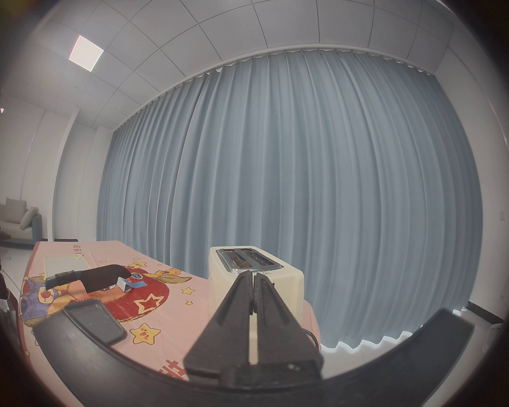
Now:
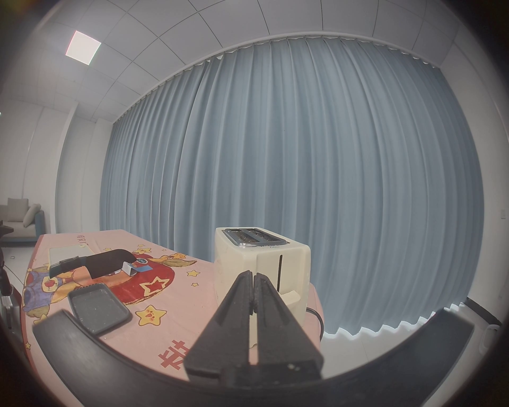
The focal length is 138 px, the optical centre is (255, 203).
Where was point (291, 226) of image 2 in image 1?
[288, 241]
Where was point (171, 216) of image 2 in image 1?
[167, 228]
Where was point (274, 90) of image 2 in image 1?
[272, 104]
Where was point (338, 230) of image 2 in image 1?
[336, 244]
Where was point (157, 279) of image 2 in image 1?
[151, 296]
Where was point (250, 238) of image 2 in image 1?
[243, 261]
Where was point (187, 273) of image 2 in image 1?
[181, 290]
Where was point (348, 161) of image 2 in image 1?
[345, 174]
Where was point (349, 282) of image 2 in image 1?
[347, 296]
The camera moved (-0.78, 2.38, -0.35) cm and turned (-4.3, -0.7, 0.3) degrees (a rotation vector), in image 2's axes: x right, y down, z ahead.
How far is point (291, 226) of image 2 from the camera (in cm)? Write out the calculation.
Same point in image 1: (288, 241)
Lens distortion: small
With the camera's turn undone = (288, 241) rotated by (4.3, 0.7, -0.3) degrees = (289, 230)
Parallax in y = 230 - 226 = 4 px, too small to triangulate
Depth ≈ 83.3 cm
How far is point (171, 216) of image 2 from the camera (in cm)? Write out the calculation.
Same point in image 1: (167, 228)
Lens distortion: too large to triangulate
Depth ≈ 114.3 cm
